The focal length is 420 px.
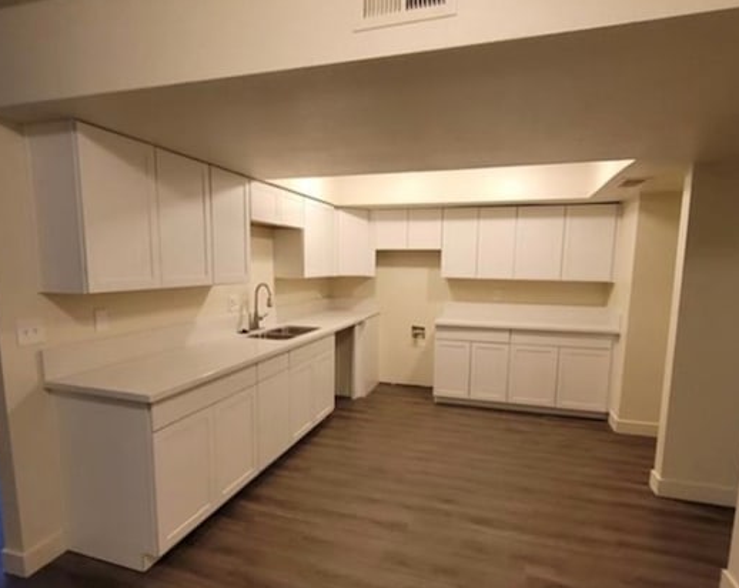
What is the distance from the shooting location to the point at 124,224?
2162 mm

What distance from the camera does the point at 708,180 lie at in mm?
2606

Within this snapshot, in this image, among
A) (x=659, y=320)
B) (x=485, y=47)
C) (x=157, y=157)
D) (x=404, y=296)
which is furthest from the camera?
(x=404, y=296)

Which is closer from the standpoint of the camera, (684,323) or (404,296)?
(684,323)

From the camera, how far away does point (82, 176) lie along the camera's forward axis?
1.91 meters

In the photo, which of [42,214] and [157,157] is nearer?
[42,214]

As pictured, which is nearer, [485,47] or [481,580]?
[485,47]

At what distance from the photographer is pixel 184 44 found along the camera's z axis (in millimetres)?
1415

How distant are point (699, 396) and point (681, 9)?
8.18 feet

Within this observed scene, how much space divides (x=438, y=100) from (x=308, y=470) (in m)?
2.59

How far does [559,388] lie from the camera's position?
13.7 ft

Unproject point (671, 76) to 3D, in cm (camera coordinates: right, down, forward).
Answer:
(101, -73, 143)

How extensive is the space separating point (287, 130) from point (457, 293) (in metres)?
3.33

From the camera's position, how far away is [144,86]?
1491mm

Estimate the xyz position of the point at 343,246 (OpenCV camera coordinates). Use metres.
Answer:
(-0.30, -0.54, 4.67)

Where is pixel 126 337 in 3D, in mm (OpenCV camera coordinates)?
(-1494, 266, 2515)

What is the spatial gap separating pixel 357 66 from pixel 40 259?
1800 millimetres

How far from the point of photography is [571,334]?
13.6ft

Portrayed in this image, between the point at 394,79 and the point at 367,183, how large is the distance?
3.10 meters

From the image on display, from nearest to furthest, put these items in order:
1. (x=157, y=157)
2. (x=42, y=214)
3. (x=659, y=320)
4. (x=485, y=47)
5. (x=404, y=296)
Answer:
(x=485, y=47) < (x=42, y=214) < (x=157, y=157) < (x=659, y=320) < (x=404, y=296)

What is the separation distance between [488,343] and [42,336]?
3.68 meters

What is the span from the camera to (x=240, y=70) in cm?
138

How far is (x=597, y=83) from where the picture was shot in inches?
58.8
